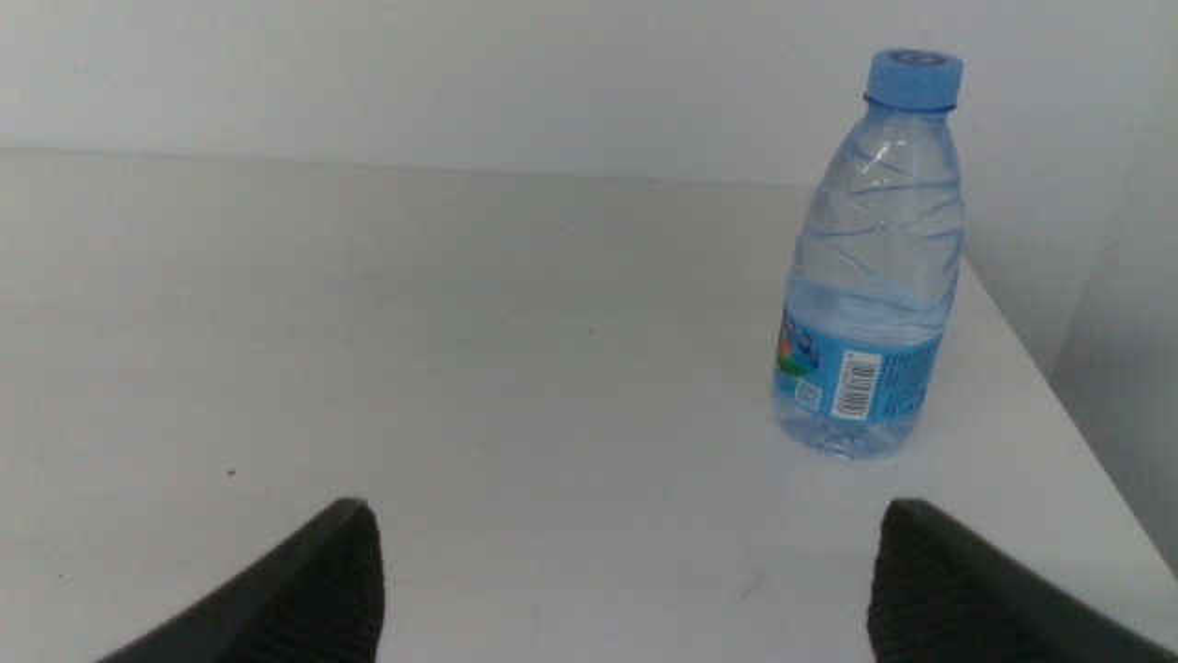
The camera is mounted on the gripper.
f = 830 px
I'm curious how wide the bottle is. (in cm) No need to be exact. Number only.
6
